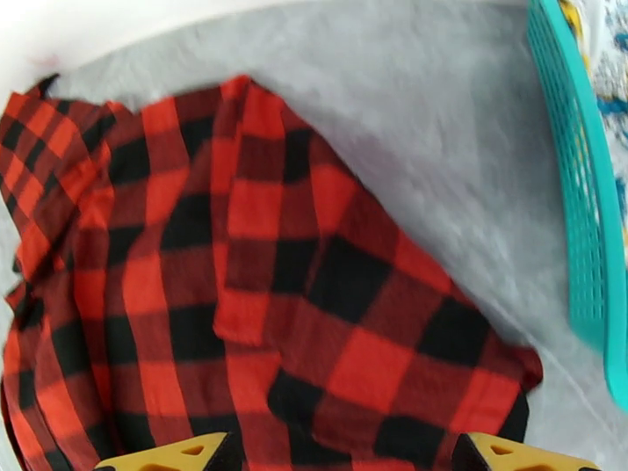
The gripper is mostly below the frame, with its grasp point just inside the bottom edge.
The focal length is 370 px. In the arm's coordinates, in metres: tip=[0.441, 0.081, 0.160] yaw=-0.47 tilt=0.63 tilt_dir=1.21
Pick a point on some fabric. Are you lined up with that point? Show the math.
Fabric: pixel (216, 282)
Where the gripper would land, going straight down: (365, 387)
Offset right in the picture ≈ -0.104 m
Offset up in the picture ≈ 0.065 m
Picture right, in the arm's axes = (cos(yaw), sin(yaw)) = (cos(-0.47), sin(-0.47)) = (0.892, -0.453)
Picture up, in the arm's axes = (-sin(yaw), cos(yaw)) = (0.453, 0.892)
Move = offset right × picture right + offset up × picture up = -0.104 × (0.892, -0.453) + 0.065 × (0.453, 0.892) = (-0.063, 0.105) m
Goal = tip + move = (0.441, 0.081) + (-0.063, 0.105) = (0.378, 0.186) m
Length of the move = √((-0.063)² + 0.105²) = 0.122 m
Lined up (within 0.02 m)? 0.122 ≥ 0.02, so no
